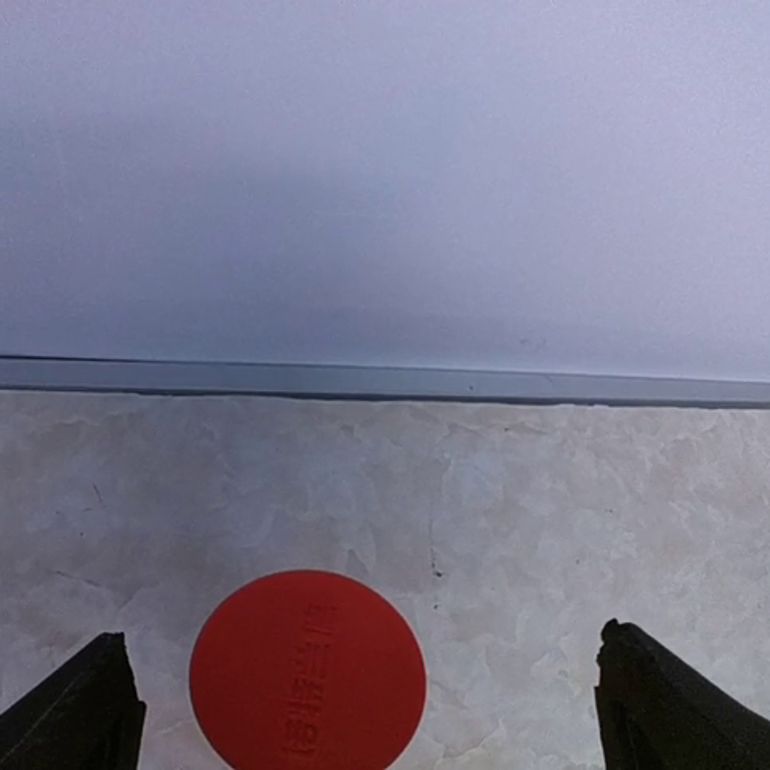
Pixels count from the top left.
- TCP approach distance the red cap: 0.011 m
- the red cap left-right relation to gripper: left
